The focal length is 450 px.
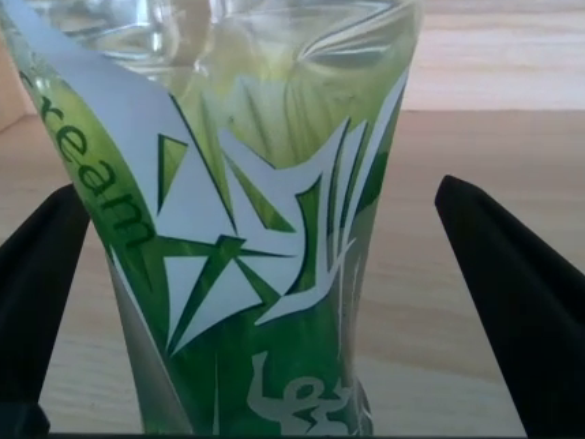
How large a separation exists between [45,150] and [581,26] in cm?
45.2

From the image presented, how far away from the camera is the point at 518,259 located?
3.81 inches

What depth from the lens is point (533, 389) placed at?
0.091 metres

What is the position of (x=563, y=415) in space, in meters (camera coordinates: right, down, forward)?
(0.046, 0.033, 0.083)

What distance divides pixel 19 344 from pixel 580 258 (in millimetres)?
256

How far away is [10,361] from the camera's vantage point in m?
0.071

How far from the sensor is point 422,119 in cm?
39.5

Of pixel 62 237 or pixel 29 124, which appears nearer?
pixel 62 237

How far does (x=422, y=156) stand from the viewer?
33.6cm

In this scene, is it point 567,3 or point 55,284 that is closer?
point 55,284

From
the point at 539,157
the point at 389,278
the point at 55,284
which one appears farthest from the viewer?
the point at 539,157

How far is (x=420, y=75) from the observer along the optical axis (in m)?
0.402

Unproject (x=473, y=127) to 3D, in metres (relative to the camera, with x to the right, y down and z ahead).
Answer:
(0.145, -0.075, 0.379)

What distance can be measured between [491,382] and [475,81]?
295 mm

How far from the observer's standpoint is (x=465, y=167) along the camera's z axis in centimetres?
32.2

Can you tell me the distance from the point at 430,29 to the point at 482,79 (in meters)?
0.063

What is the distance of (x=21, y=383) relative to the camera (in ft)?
0.245

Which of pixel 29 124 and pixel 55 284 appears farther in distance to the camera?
pixel 29 124

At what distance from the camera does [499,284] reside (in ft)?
0.331

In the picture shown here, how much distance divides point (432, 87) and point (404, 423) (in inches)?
12.42

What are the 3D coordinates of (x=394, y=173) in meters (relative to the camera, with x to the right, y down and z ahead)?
(0.069, -0.031, 0.318)

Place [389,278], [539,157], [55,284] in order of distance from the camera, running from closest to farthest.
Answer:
[55,284], [389,278], [539,157]
